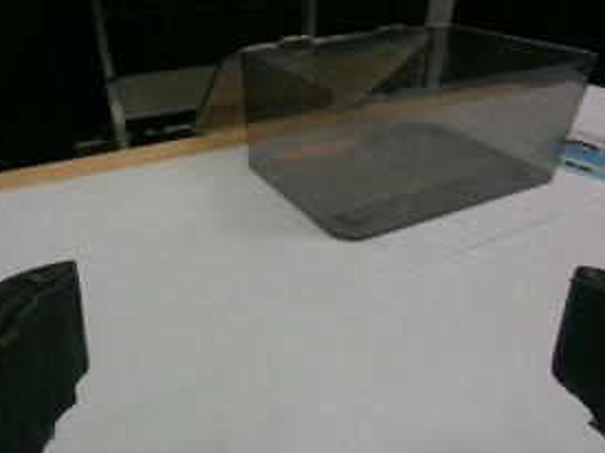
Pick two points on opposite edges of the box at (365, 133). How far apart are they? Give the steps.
True size ≈ 25.5 cm
Edge pixels: (250, 143), (574, 115)
Apparent size = √((574 - 250)² + (143 - 115)²) = 325 px
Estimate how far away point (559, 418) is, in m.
0.209
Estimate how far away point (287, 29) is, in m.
1.844
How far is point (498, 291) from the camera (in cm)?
28.3
